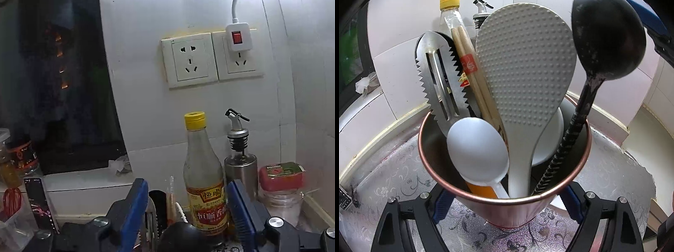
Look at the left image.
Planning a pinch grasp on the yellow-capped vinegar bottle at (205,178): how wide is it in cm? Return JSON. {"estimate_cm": 6.5}
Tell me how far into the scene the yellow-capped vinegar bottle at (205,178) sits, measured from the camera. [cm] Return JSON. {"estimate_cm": 30.7}
